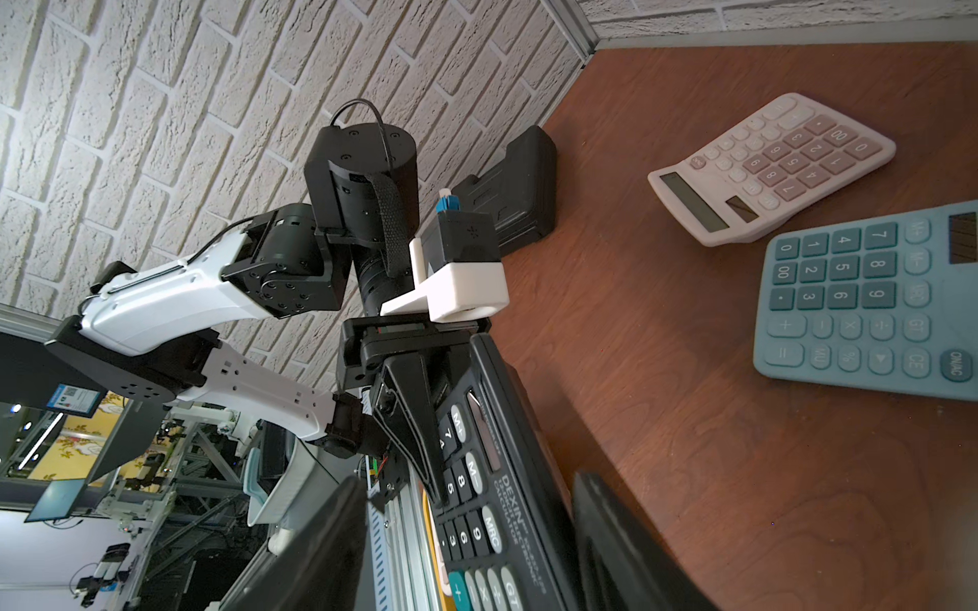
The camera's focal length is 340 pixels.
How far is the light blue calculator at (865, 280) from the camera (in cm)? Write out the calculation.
Actual span ≈ 11.6 cm
Edges: (865, 220), (865, 388)
Span in pixels = 388 - 220 = 168 px
Distance from the camera = focal length · actual span / span in pixels = 340 · 11.6 / 168 = 23.5 cm
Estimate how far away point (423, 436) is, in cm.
20.5
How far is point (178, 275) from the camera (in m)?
0.318
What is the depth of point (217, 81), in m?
0.558
